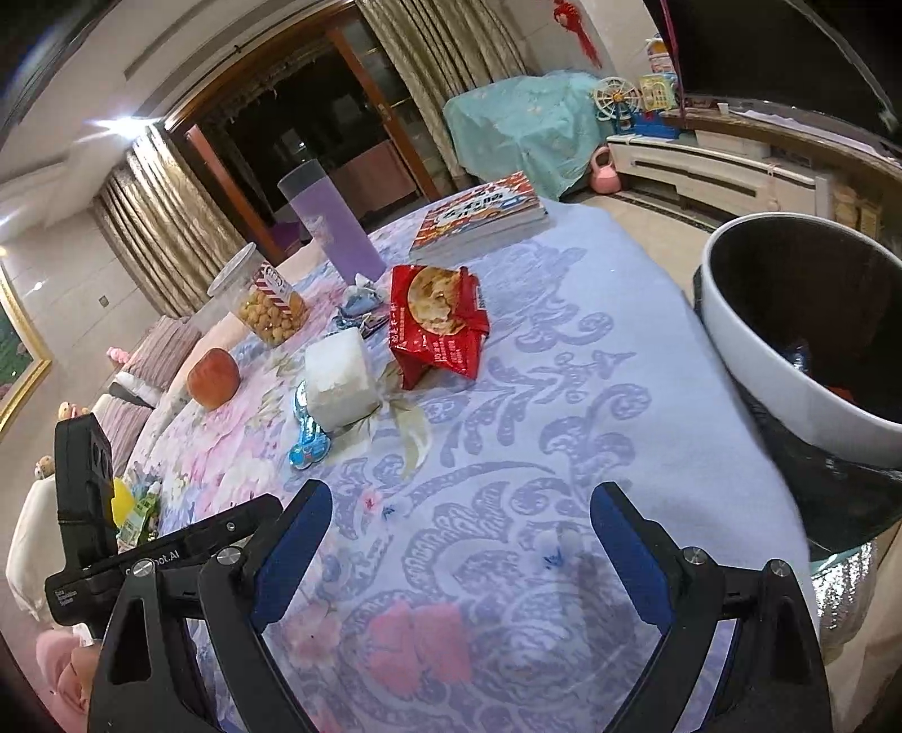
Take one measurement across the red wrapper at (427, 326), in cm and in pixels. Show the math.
Actual span ≈ 6.6 cm
Opposite edges: (389, 326), (488, 328)
Apparent span = √((488 - 389)² + (328 - 326)²) = 99 px
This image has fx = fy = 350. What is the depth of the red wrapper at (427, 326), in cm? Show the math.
Distance from the camera = focal length × actual span / apparent span = 350 × 6.6 / 99 = 23.3 cm
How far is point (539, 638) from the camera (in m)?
0.104
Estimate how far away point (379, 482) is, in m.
0.196
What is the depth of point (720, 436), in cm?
11.7
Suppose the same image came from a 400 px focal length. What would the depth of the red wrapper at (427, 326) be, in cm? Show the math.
Distance from the camera = focal length × actual span / apparent span = 400 × 6.6 / 99 = 26.7 cm
